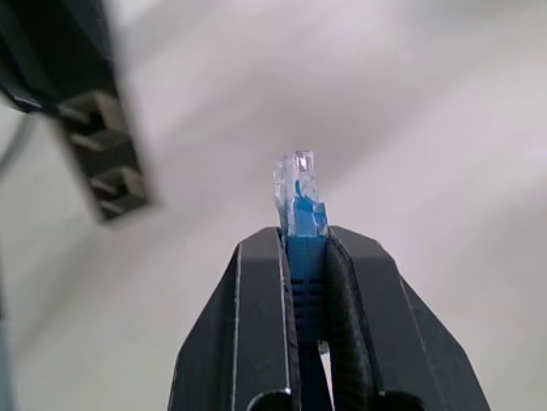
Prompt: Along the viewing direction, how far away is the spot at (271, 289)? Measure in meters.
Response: 0.072 m

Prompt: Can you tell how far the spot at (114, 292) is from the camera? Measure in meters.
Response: 0.272 m

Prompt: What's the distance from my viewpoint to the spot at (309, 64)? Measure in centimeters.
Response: 30.2 cm

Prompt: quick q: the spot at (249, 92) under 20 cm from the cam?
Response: nope

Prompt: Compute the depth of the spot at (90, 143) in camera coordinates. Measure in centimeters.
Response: 11.8 cm

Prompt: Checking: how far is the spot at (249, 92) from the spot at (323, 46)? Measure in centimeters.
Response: 5.1 cm

